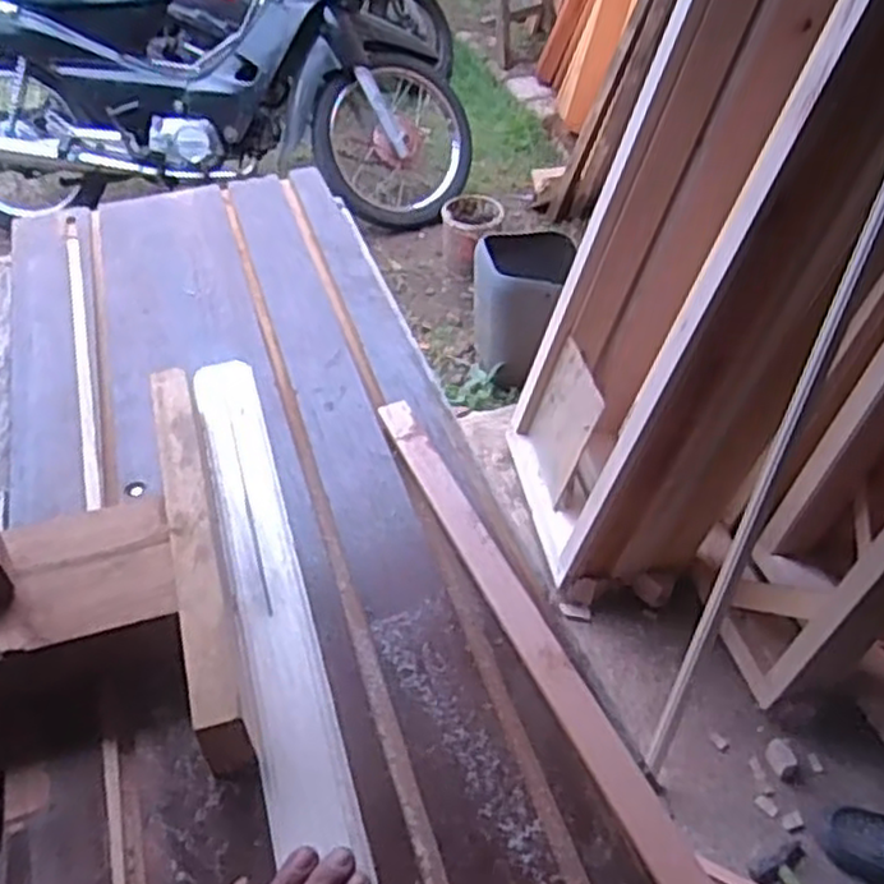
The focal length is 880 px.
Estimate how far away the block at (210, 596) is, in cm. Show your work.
Opposite edges: (176, 367), (230, 774)
Real size ≈ 31.2 cm
Apparent size = √((230 − 176)² + (774 − 367)²) = 411 px
Distance = focal length × real size / apparent size = 880 × 31.2 / 411 = 66.8 cm
